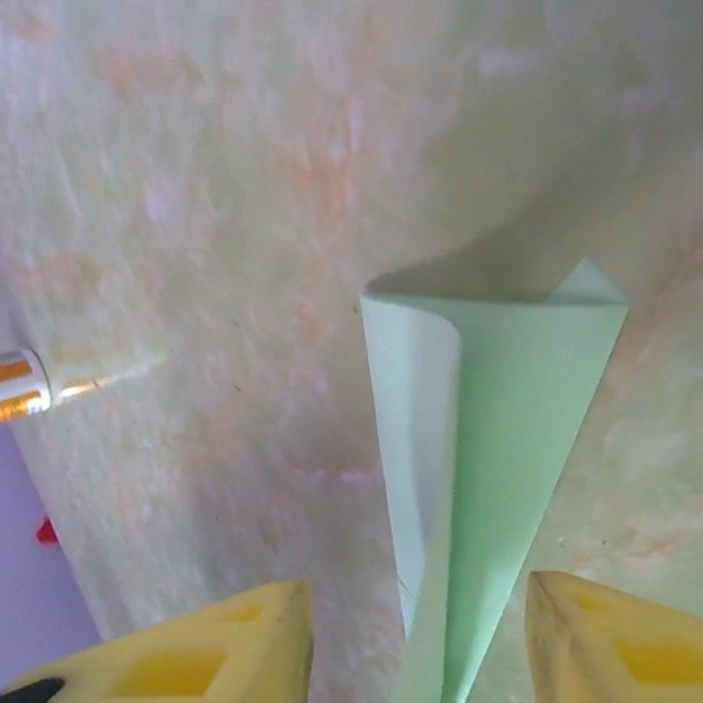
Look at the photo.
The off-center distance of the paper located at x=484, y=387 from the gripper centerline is 19 mm right.
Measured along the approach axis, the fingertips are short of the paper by 78 mm.
